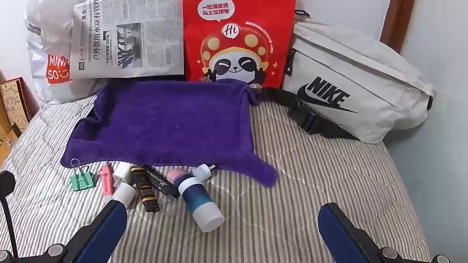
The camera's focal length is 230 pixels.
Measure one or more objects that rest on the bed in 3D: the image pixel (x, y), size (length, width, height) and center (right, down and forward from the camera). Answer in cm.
black marker: [144, 187]; [7.4, 2.2, 2.6]; [-13.3, 8.7, 31.0] cm
green binder clip: [82, 179]; [7.3, 4.9, 2.0]; [-26.6, 6.8, 32.3] cm
purple towel: [157, 122]; [37.7, 23.9, 3.8]; [-12.1, -1.8, 41.8] cm

